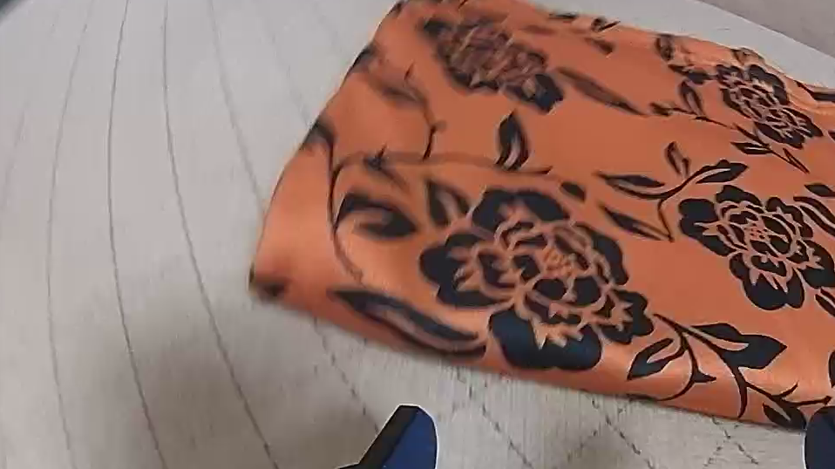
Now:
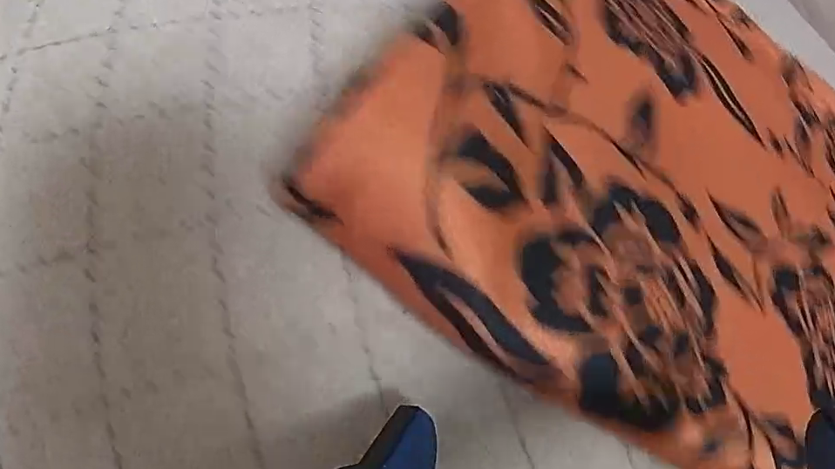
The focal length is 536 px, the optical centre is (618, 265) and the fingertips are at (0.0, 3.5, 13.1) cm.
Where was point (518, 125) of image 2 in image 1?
[396, 178]
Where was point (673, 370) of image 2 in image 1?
[586, 313]
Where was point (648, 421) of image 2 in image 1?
[570, 360]
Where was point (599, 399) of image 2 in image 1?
[523, 354]
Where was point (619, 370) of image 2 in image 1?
[533, 326]
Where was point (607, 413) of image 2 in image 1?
[534, 363]
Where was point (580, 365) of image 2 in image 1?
[498, 332]
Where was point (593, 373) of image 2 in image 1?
[510, 335]
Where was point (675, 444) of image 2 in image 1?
[605, 372]
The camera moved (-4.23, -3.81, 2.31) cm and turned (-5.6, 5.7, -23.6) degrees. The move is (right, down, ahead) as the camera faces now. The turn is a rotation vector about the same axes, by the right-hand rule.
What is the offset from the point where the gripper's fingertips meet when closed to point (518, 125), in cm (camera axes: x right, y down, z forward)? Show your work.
In image 1: (396, 178)
Lens distortion: too large to triangulate
Depth: about 13.7 cm
Right of the camera = (x - centre x) * depth / focal length = (518 - 618) * 13.7 / 536 = -2.6 cm
Down from the camera = (y - centre y) * depth / focal length = (125 - 265) * 13.7 / 536 = -3.6 cm
From the fingertips = (right, down, depth) - fingertips = (-2.6, -3.6, 13.7) - (0.0, 3.5, 13.1) = (-2.6, -7.1, 0.6) cm
Would closing now pinch that exact spot? no
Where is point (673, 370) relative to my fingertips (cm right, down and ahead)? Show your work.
In image 1: (586, 313)
Lens distortion: small
Corrected for the turn = (586, 313) rotated by (5.6, -5.7, 23.6) degrees = (528, 234)
Disparity in x = 528 - 673 = -145 px
Pixels from centre = 528 - 618 = -90 px
Depth = (focal length * move right - pixels from centre * move ahead) / disparity = (536 * (-4.23) - (-90) * 2.31) / (-145) = (-2267.28 - (-207.9)) / (-145) = -2059.38 / (-145) = 14.2 cm
Right of the camera = (x - centre x) * depth / focal length = (673 - 618) * 14.2 / 536 = 1.5 cm
Down from the camera = (y - centre y) * depth / focal length = (370 - 265) * 14.2 / 536 = 2.8 cm
From the fingertips = (right, down, depth) - fingertips = (1.5, 2.8, 14.2) - (0.0, 3.5, 13.1) = (1.5, -0.7, 1.1) cm
Would closing now pinch that exact spot? maybe
